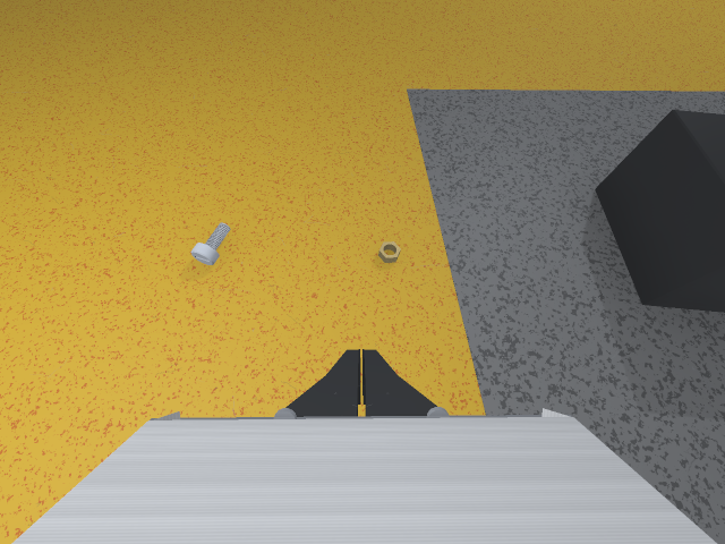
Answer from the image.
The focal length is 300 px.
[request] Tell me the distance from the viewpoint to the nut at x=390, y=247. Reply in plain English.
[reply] That's 21.0 centimetres.
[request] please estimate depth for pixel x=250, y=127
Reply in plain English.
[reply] It's about 27.1 centimetres away.
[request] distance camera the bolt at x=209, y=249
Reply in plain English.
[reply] It's about 19.0 centimetres away.
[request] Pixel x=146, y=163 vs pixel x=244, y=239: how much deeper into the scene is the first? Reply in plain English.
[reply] Close to 3.2 centimetres.
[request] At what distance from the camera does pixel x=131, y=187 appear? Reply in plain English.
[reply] Around 23.0 centimetres.
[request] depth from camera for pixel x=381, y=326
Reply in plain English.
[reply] The depth is 18.4 centimetres.
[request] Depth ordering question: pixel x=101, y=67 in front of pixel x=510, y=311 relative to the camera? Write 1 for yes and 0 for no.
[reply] 0
